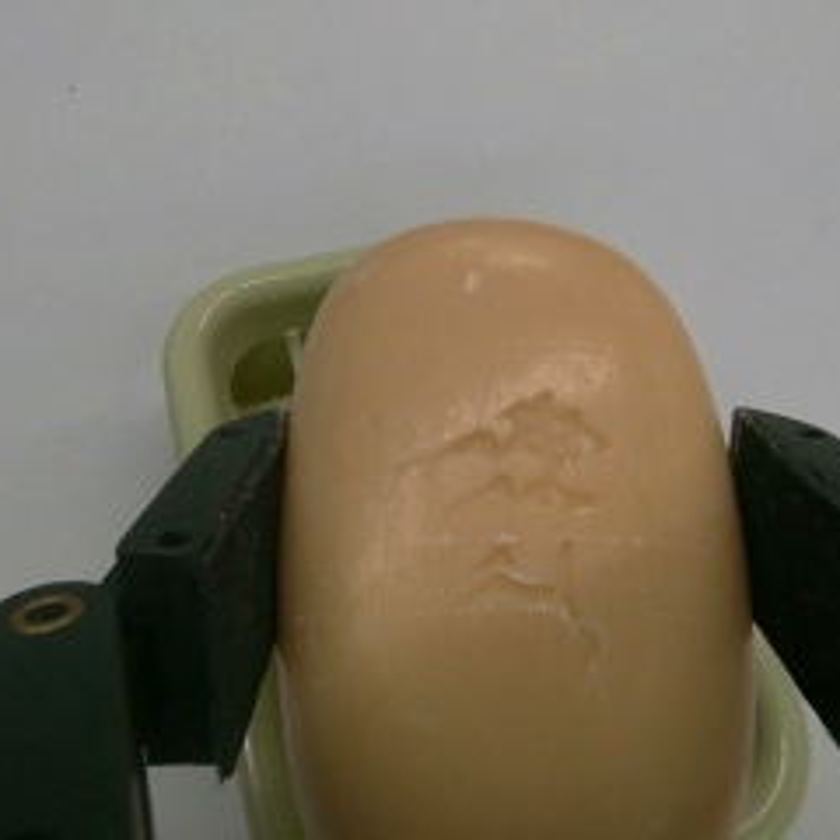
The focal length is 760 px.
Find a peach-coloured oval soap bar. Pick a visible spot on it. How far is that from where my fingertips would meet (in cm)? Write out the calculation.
Where the fingertips would meet: pixel (495, 471), depth ≈ 11.4 cm
Peach-coloured oval soap bar: pixel (516, 603), depth ≈ 7.4 cm
Ahead = object depth - fingertip depth = 7.4 - 11.4 = -4.0 cm
Right of the fingertips ≈ -0.1 cm
Down from the fingertips ≈ 1.0 cm
Distance = √(ahead² + right² + down²) = √((-4.0)² + (-0.1)² + 1.0²) = 4.1 cm
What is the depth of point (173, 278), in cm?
18.5
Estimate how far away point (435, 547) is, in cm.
7.7
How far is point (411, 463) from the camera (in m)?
0.080
